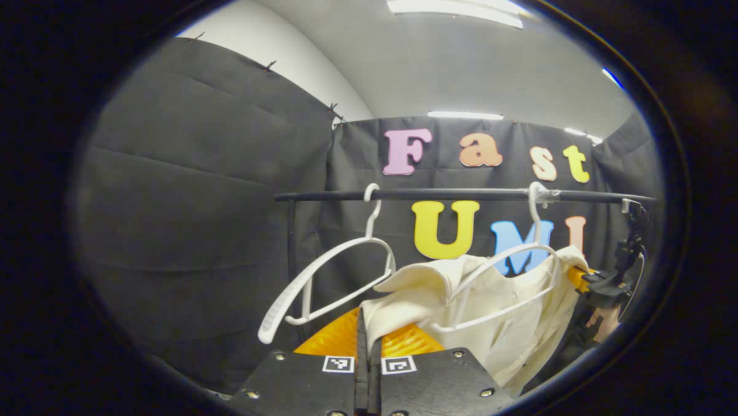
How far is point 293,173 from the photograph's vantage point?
0.999 metres

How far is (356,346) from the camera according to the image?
7.9 centimetres

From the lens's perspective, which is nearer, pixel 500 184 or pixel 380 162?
pixel 500 184

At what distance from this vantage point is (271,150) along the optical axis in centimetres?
86.8

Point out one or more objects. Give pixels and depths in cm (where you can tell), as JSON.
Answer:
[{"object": "cream shirt", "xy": [521, 324]}, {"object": "rail", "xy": [467, 196], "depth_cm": 26.4}]

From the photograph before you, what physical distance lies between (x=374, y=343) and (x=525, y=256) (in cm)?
103.6

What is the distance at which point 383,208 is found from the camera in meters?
1.056

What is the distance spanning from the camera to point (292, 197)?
415 mm

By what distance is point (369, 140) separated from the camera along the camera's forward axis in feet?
4.088

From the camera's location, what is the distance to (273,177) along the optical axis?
0.879 m

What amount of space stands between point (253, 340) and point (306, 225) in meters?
0.776

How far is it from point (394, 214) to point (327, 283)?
0.564 metres

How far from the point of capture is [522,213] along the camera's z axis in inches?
32.00

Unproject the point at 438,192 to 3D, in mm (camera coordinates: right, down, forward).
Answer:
(106, -27, 286)

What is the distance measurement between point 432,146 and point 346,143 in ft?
1.914

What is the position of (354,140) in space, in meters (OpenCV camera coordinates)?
(-0.097, -0.527, 1.278)

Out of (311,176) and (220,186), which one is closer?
(220,186)
